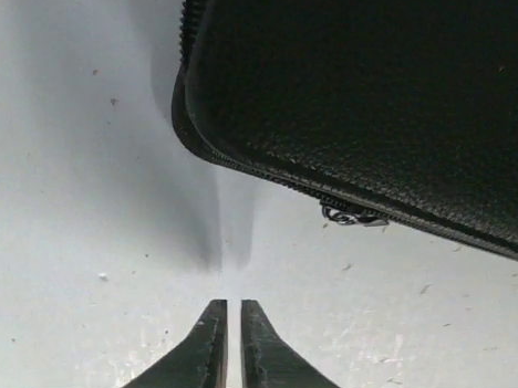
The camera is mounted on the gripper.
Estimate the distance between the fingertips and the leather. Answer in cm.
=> Right now, the leather is 9.2 centimetres from the gripper tips.
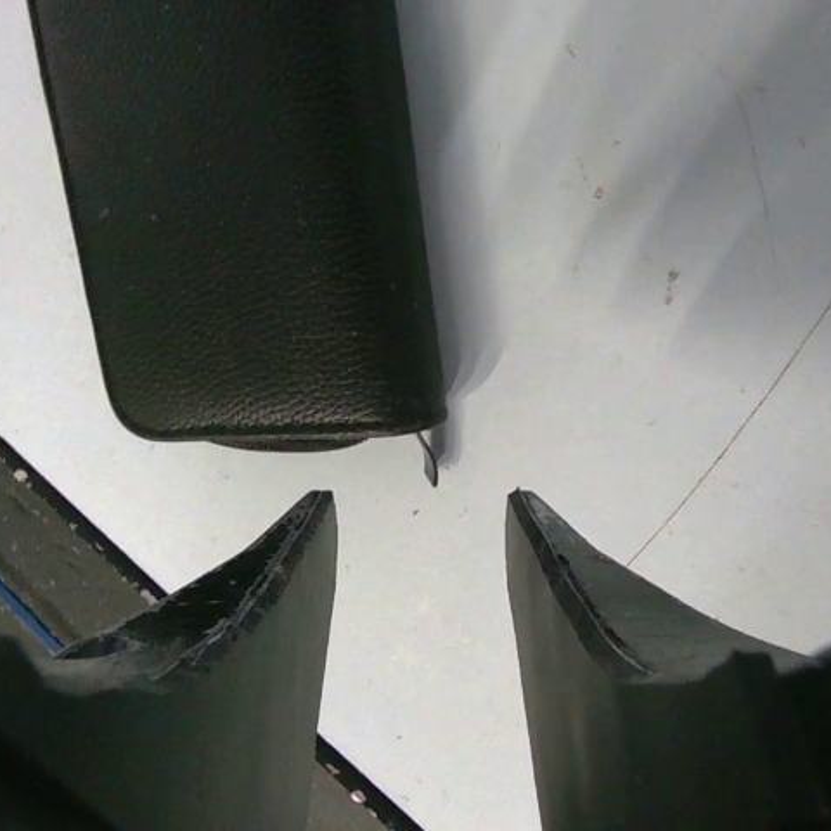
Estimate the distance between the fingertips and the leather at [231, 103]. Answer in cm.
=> Right now, the leather is 11.6 centimetres from the gripper tips.
